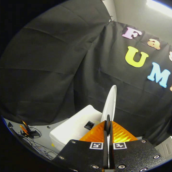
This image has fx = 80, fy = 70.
Measure the straight-line distance from the surface at <80, 49> to the surface at <71, 43>. Give it in cm. Round it. Leave out the unit.
18

Could you estimate how far the surface at <159, 87> is from the camera? Give it in cm. Round it. Leave out the unit.
74

What's farther from the viewpoint: the surface at <80, 49> or the surface at <71, 43>?
surface at <80, 49>

In this picture, how far from the camera is the surface at <98, 58>? Give it in cm. Round it. Leave out the unit.
103

Find the distance between the surface at <137, 104> and the camera. Give it in cm. Round it. Leave out the unit.
86

